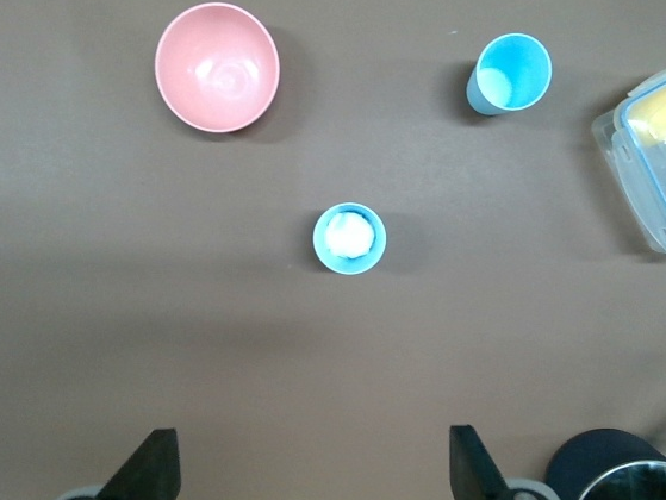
What is the direct line distance between the bright sky-blue cup located at column 511, row 73 and the spot at pixel column 72, row 5? Roughly is fine. Say it as you would aloud.
five hundred nineteen millimetres
Guess how far the spot at pixel column 526, row 264 is from the lens. Roughly is fine. Say it as you would aloud.
five hundred sixty-six millimetres
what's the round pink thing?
it's an empty pink bowl.
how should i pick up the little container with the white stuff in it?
by the rim, keeping it upright
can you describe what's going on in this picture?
a few containers are spread out on a plain grey-brown surface, seen from above. there's a pink bowl, a couple of blue containers and a clear plastic box with something yellow in it at the right edge. dark gripper fingers poke in at the bottom, near a dark round object in the corner.
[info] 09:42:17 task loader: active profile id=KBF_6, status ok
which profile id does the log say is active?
the active profile id is KBF_6.
